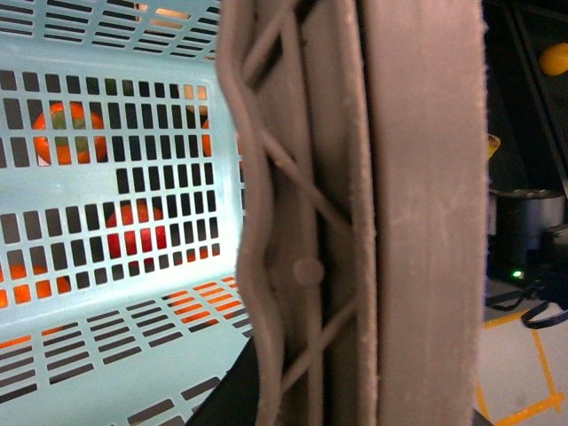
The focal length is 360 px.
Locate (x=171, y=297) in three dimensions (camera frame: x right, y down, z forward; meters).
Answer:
(-0.096, 0.069, 0.303)

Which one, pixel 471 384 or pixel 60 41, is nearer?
pixel 471 384

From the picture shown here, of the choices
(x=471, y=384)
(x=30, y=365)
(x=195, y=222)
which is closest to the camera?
(x=471, y=384)

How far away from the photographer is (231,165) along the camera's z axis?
334mm

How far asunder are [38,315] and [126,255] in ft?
0.245

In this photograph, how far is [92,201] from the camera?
27.8cm

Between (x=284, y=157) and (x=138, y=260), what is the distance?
0.872ft

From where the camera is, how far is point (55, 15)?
198mm

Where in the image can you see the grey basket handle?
(416, 221)

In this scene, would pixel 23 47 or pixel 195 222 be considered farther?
pixel 195 222

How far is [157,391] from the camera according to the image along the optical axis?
21.0 cm

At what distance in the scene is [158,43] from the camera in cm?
22.6

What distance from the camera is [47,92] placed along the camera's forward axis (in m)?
0.250

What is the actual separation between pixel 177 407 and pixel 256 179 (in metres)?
0.180

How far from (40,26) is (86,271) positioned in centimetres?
17.4

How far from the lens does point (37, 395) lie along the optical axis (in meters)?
0.206

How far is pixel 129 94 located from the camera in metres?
0.281

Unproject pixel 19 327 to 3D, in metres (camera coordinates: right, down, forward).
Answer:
(-0.195, 0.081, 0.259)
